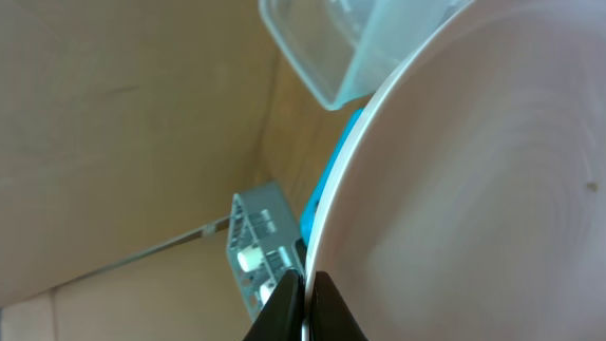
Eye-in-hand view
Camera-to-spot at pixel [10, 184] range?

58.2 centimetres.

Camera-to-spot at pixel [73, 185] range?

66.6 centimetres.

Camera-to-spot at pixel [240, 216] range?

92.9 centimetres.

